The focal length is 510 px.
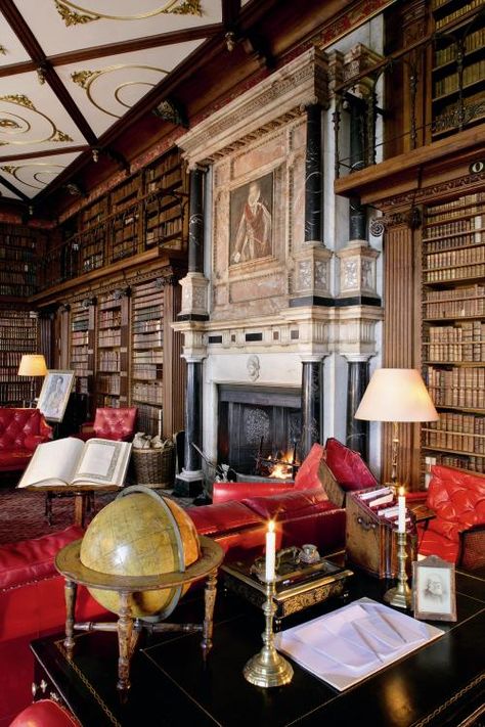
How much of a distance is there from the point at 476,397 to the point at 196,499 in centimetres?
346

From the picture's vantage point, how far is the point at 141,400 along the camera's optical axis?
7.91m

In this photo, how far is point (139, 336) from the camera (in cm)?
802

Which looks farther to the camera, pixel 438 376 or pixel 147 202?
pixel 147 202

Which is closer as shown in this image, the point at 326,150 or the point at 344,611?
the point at 344,611

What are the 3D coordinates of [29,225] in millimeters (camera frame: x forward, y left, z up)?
(11594, 4878, 3158)

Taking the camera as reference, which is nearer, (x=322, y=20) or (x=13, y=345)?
(x=322, y=20)

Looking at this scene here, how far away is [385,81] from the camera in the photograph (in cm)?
466

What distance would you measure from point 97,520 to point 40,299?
10.6 meters

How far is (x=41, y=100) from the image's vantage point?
6977mm

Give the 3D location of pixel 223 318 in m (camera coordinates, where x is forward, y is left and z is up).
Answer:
(6.09, 0.23, 0.54)

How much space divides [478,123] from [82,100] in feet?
17.3

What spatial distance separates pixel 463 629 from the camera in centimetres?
155

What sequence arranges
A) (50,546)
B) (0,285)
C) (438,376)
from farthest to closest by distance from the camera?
1. (0,285)
2. (438,376)
3. (50,546)

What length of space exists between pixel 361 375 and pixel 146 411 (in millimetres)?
4177

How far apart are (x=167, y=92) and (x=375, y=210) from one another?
11.9ft

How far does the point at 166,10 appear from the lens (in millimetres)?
5066

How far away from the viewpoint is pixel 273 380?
212 inches

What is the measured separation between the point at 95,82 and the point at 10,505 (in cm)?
533

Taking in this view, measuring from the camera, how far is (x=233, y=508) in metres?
2.19

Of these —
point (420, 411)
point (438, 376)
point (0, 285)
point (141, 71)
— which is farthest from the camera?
point (0, 285)

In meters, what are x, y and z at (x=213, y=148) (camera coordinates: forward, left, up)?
(6.04, 0.35, 2.56)
